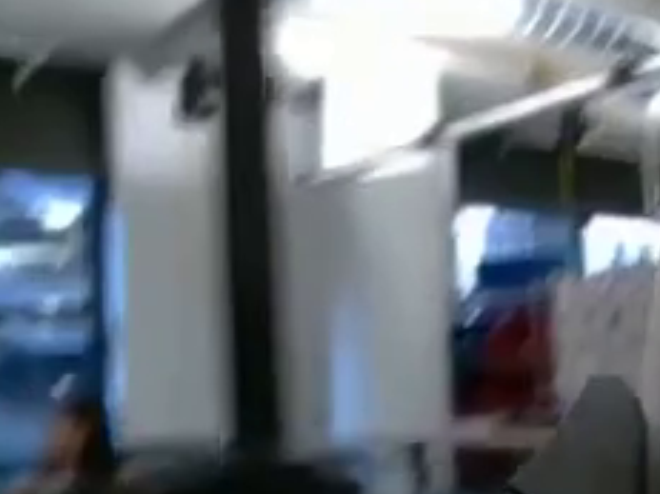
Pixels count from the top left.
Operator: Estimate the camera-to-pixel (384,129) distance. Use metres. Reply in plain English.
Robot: Somewhere near 4.3 meters.
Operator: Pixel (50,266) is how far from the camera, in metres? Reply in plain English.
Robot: Looks like 4.4 meters.
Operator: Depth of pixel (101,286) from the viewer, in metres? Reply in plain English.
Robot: Its depth is about 4.4 meters.
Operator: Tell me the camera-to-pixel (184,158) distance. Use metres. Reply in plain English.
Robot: I'd say 4.6 meters.
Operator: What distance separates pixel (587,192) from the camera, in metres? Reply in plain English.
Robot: 4.4 meters.
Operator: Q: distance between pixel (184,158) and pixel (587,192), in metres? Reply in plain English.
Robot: They're about 1.9 meters apart.
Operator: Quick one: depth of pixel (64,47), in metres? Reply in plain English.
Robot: Depth: 4.7 meters.
